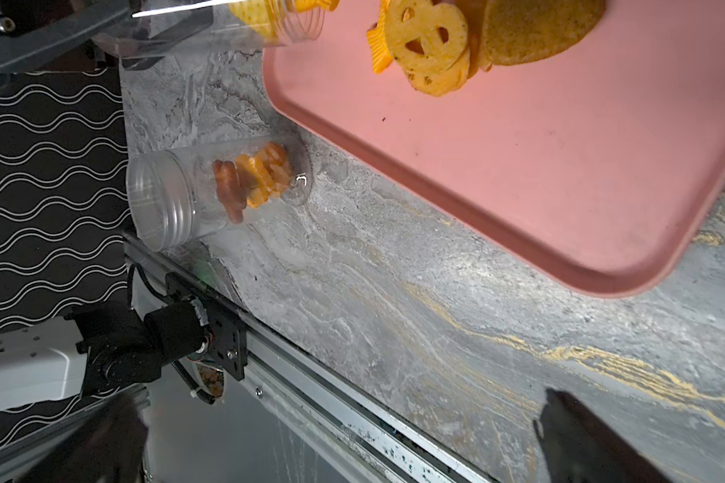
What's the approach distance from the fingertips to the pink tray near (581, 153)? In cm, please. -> around 12.3 centimeters
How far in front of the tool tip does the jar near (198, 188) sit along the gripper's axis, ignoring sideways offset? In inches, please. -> around 7.6 inches
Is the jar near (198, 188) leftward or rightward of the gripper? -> left
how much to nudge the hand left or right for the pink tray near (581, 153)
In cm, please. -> right 11.3 centimeters
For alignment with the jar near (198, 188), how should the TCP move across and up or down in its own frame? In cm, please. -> left 10.5 centimeters, down 4.2 centimeters
